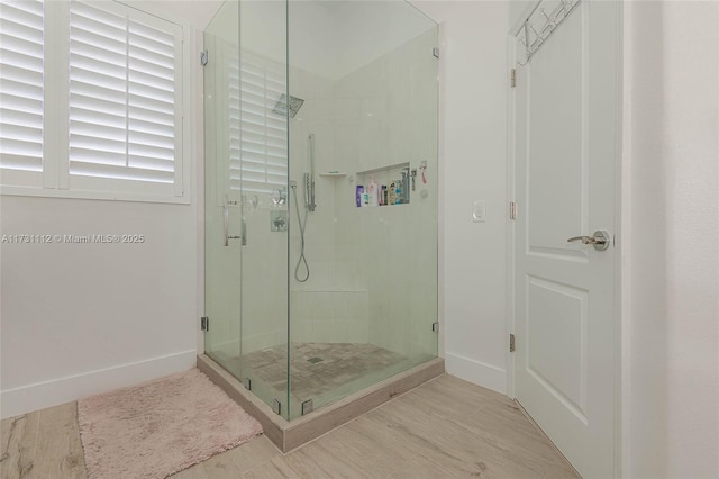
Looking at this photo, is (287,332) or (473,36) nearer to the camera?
(287,332)

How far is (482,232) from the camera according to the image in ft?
6.66

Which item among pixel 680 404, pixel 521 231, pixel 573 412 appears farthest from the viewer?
pixel 521 231

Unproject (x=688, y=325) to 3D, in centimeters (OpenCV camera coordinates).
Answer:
(91, 24, 88)

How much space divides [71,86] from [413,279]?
2.43 m

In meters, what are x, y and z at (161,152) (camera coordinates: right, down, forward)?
(-1.35, -0.59, 2.15)

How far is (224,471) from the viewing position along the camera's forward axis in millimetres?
1276

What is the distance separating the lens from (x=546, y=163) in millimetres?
1536

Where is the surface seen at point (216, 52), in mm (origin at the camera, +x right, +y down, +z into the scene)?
(-1019, -1331, 2248)

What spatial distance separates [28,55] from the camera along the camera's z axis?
1.72m

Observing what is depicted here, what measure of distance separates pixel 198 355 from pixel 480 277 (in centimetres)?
205

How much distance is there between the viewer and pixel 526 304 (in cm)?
172

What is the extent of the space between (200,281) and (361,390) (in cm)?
143

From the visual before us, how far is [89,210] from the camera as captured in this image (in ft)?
6.23

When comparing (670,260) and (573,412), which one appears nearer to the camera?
(670,260)

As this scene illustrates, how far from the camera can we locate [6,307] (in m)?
1.68

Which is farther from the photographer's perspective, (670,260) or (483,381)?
(483,381)

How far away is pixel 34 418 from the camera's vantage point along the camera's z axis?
1.64 metres

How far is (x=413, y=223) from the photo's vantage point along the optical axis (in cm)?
230

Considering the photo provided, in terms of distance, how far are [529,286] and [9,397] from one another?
9.21 feet

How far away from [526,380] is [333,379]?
1063 millimetres

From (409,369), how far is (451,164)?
1.41 metres

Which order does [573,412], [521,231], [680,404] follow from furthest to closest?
[521,231], [573,412], [680,404]
